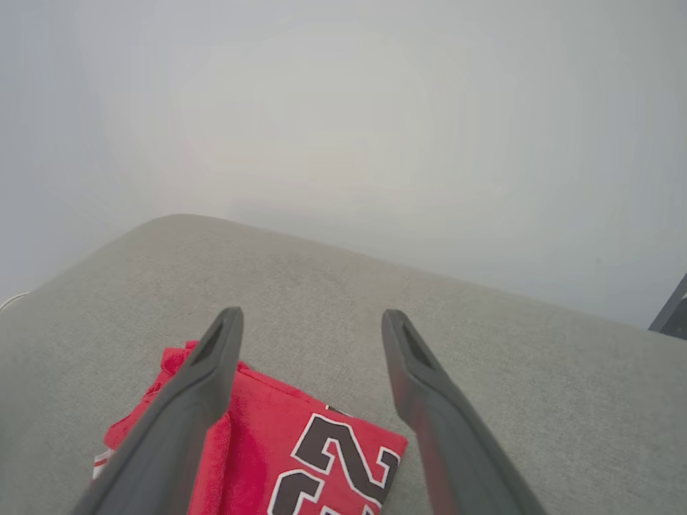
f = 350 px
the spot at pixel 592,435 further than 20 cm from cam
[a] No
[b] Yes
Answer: b
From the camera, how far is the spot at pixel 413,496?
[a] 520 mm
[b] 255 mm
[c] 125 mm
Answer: b
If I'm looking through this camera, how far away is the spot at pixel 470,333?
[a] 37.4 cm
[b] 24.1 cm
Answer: a
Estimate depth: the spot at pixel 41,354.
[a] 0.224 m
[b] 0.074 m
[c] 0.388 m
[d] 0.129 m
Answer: c
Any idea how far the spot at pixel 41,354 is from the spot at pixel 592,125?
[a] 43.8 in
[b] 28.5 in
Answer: b
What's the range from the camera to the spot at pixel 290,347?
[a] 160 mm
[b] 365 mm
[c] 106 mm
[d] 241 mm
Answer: b
